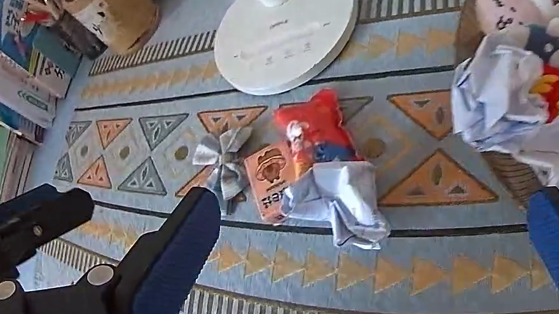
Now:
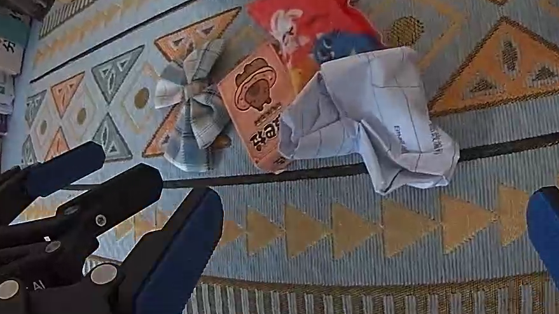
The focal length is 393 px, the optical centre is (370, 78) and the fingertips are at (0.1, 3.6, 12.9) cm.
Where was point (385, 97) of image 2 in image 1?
[349, 190]
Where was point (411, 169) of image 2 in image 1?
[359, 235]
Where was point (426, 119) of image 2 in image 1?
[373, 207]
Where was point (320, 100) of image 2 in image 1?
[310, 185]
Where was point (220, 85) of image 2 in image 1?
[246, 160]
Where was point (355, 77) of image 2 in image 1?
[332, 175]
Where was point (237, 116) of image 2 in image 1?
[255, 183]
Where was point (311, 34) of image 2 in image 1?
[312, 141]
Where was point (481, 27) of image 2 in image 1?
[423, 153]
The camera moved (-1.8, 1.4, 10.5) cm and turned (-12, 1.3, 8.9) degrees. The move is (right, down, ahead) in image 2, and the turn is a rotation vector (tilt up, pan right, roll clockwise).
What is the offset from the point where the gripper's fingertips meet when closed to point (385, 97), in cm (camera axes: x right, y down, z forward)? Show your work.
In image 1: (349, 190)
Lens distortion: small
Without the rotation = (349, 190) rotated by (12, -1.3, -8.9) degrees = (352, 108)
Shift in x = 352 - 385 = -33 px
Pixels from centre = 352 - 370 = -18 px
Depth = (focal length × move right - pixels from centre × move ahead) / shift = (393 × (-1.8) - (-18) × 10.5) / (-33) = (-707.4 - (-189)) / (-33) = -518.4 / (-33) = 15.7 cm
Right of the camera = (x - centre x) × depth / focal length = (385 - 370) × 15.7 / 393 = 0.6 cm
Down from the camera = (y - centre y) × depth / focal length = (97 - 78) × 15.7 / 393 = 0.8 cm
Offset = (right, down, depth) - fingertips = (0.6, 0.8, 15.7) - (0.1, 3.6, 12.9) = (0.5, -2.8, 2.8) cm
Is that point where the fingertips would close? no
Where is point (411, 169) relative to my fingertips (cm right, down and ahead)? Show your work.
In image 1: (359, 235)
Lens distortion: small
Without the rotation = (359, 235) rotated by (12, -1.3, -8.9) degrees = (368, 147)
Shift in x = 368 - 411 = -43 px
Pixels from centre = 368 - 370 = -2 px
Depth = (focal length × move right - pixels from centre × move ahead) / shift = (393 × (-1.8) - (-2) × 10.5) / (-43) = (-707.4 - (-21)) / (-43) = -686.4 / (-43) = 16.0 cm
Right of the camera = (x - centre x) × depth / focal length = (411 - 370) × 16.0 / 393 = 1.7 cm
Down from the camera = (y - centre y) × depth / focal length = (169 - 78) × 16.0 / 393 = 3.7 cm
Offset = (right, down, depth) - fingertips = (1.7, 3.7, 16.0) - (0.1, 3.6, 12.9) = (1.6, 0.1, 3.1) cm
Is that point where the fingertips would close? no
